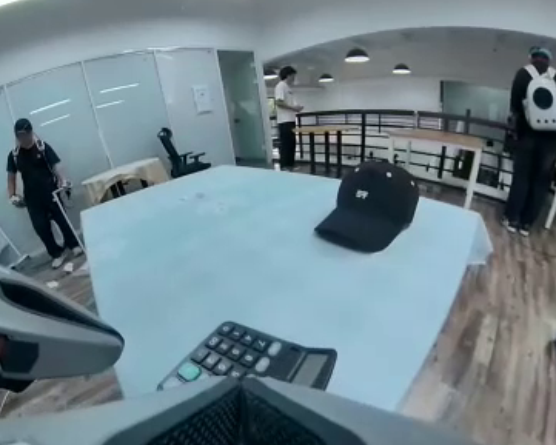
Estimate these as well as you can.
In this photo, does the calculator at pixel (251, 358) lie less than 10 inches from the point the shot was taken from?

yes

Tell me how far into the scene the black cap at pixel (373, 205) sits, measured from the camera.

425 millimetres

